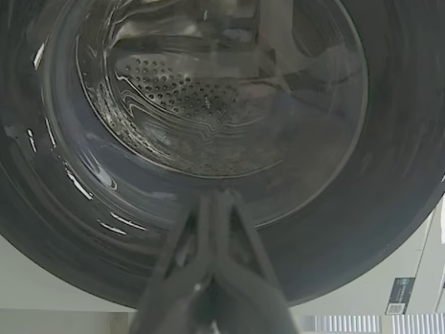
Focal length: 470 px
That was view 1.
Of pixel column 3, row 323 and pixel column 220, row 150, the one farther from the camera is pixel column 3, row 323.
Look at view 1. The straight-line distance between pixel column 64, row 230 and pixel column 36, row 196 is 5 cm.
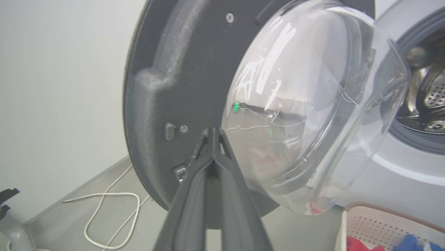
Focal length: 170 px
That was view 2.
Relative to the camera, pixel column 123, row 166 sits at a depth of 94 cm.
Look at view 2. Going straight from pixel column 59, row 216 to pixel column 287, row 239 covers 94 cm.
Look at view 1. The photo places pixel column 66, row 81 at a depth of 48 cm.
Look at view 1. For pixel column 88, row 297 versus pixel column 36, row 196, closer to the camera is pixel column 36, row 196.
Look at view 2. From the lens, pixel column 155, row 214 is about 67 cm away.
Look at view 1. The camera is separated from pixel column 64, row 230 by 49 cm.
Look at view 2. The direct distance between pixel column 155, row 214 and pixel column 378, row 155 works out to 78 cm.
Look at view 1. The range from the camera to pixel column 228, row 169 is 54 cm.
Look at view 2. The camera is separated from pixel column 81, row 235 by 62 cm.
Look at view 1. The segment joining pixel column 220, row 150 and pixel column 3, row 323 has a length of 75 cm.
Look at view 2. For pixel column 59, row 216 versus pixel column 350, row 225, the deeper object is pixel column 59, row 216.
